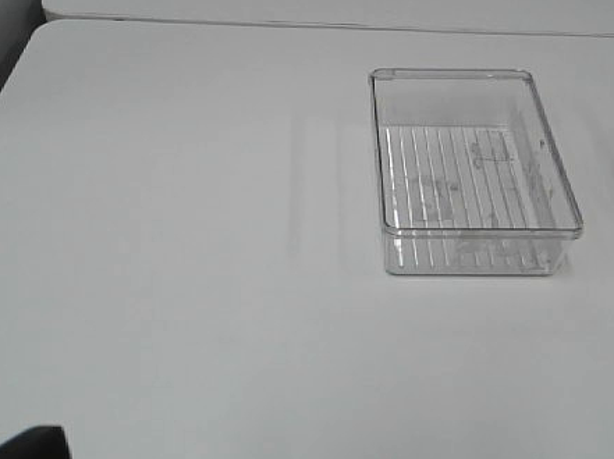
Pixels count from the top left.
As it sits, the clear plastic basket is 0.045 metres tall.
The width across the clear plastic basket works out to 0.145 metres.
